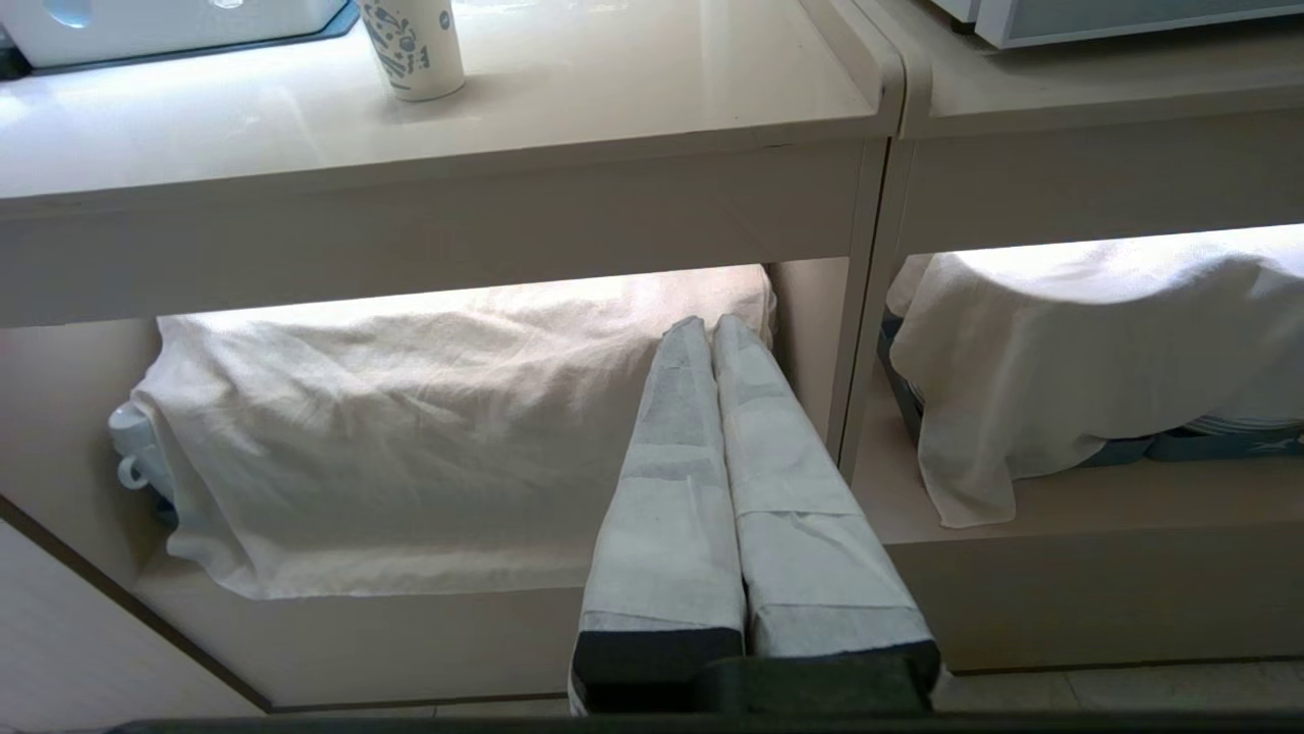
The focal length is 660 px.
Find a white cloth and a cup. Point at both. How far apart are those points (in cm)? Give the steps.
White cloth: at (391, 431), depth ≈ 73.7 cm
Cup: at (419, 64), depth ≈ 45.8 cm
Difference in the image plane ≈ 30.9 cm
Depth difference = 73.7 - 45.8 = 27.9 cm
Distance = sqrt(difference in the image plane^2 + depth difference^2) = sqrt(30.9^2 + 27.9^2) = 41.6 cm
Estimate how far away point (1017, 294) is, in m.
0.661
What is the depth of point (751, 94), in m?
0.430
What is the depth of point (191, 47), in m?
0.624
